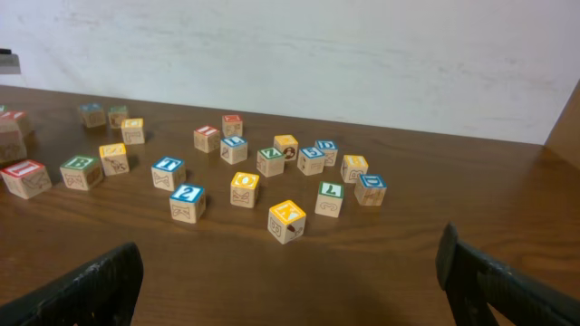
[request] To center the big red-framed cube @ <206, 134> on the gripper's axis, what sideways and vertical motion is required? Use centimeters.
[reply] left 12.6 cm / down 7.7 cm
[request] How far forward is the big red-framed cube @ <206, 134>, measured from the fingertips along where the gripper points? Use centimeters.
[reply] about 35.4 cm
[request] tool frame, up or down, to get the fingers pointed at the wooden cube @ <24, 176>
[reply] down
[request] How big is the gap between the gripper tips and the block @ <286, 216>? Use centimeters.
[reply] about 21.6 cm
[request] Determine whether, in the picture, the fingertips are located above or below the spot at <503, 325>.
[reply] above
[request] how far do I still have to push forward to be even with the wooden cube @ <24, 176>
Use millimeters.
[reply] about 216 mm
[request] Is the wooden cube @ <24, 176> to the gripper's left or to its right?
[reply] left
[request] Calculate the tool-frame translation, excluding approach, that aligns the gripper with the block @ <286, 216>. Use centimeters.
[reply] left 0.2 cm / down 11.0 cm
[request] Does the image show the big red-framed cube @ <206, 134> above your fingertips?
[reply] yes
